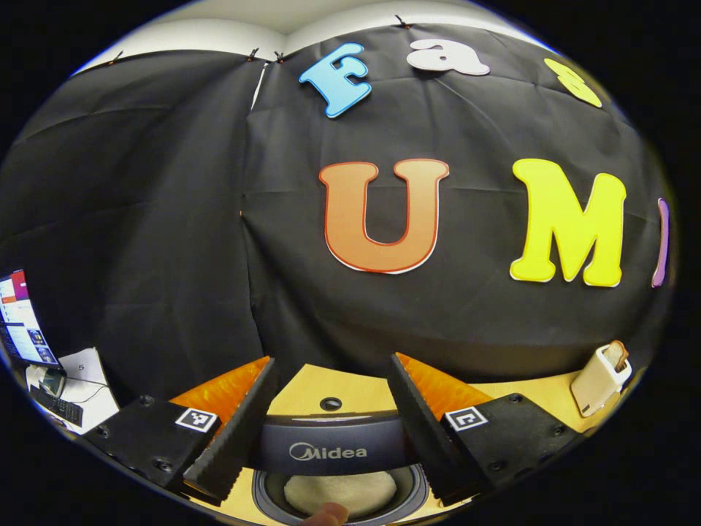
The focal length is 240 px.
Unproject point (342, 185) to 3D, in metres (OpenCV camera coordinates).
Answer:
(-0.017, -0.219, 0.549)

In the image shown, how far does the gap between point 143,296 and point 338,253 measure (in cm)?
60.0

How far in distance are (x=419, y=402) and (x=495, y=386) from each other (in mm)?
615

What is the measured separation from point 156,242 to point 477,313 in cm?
85.9

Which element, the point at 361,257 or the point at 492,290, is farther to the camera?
the point at 361,257

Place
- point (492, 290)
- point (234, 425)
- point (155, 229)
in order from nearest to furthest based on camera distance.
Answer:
point (234, 425) → point (492, 290) → point (155, 229)

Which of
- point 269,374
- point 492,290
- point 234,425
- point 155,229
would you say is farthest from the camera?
point 155,229

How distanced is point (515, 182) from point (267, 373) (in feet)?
1.729

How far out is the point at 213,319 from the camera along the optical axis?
61.9 centimetres

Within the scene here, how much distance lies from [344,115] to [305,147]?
156 millimetres

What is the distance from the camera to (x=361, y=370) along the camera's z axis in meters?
0.621

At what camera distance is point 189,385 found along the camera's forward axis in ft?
1.826

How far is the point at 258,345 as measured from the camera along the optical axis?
0.725 metres

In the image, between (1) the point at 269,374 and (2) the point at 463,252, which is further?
(2) the point at 463,252

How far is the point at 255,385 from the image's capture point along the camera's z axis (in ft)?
0.332

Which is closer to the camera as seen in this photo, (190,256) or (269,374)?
(269,374)

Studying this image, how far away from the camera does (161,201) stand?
0.483 meters

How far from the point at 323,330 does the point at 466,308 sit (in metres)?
0.391

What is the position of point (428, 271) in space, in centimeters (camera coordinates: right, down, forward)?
(17.2, 2.1, 48.6)

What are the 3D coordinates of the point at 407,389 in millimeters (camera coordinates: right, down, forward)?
(31, 76, 103)

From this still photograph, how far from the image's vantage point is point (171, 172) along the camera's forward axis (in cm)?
48.5

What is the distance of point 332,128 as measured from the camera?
0.542 metres

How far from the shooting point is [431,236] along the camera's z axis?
47.7 centimetres
